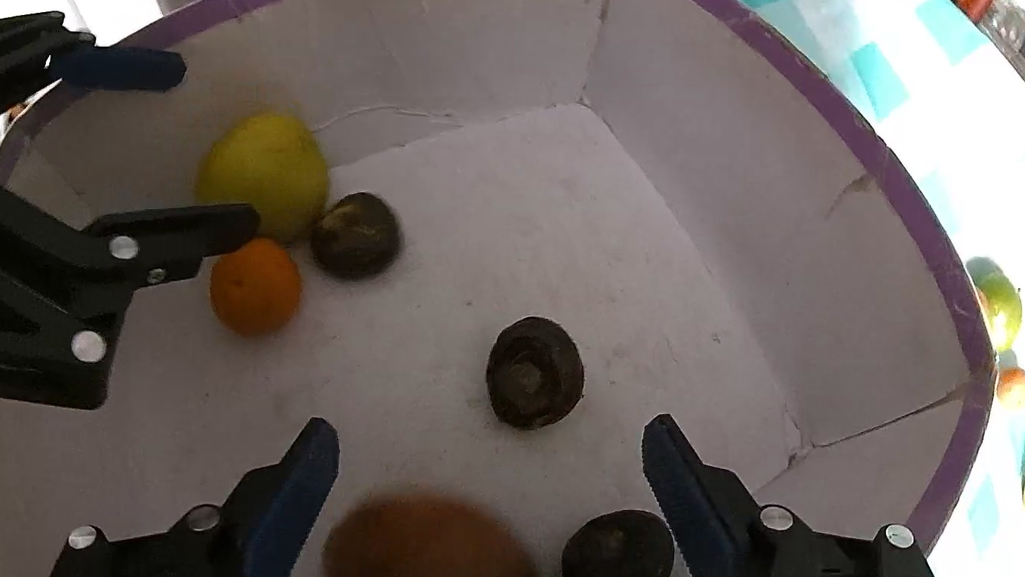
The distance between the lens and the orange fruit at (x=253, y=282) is 0.171m.
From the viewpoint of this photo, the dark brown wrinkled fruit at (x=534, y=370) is 0.170m away.
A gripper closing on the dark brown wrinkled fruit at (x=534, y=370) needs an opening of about 0.036m.
